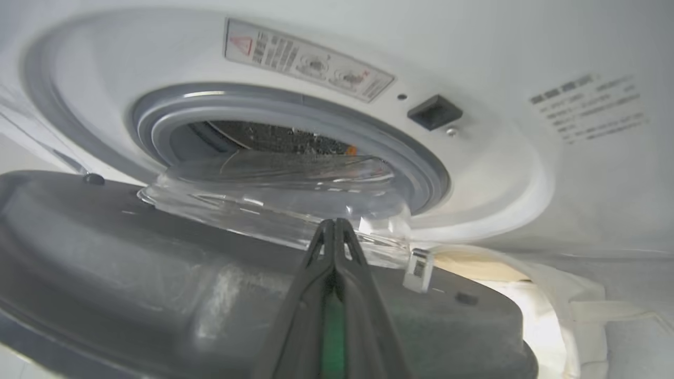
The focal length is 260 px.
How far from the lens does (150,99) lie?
195mm

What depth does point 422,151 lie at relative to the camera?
0.174m

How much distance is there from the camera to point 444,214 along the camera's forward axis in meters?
0.292

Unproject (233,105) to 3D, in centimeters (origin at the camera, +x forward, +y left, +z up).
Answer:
(17.6, 6.9, 5.7)

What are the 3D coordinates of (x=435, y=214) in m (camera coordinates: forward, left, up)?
(0.299, -0.118, -0.030)

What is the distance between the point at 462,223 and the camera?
30.2 cm

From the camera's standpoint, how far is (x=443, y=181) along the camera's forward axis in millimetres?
214

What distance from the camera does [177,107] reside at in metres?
0.195

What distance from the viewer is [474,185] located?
0.204m

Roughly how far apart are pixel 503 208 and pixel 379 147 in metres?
0.134

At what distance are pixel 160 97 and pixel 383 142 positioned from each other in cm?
16.6

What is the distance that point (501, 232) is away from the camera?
28.0 cm

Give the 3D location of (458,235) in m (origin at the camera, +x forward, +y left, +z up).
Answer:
(0.340, -0.165, -0.062)

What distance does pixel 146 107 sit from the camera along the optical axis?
205mm
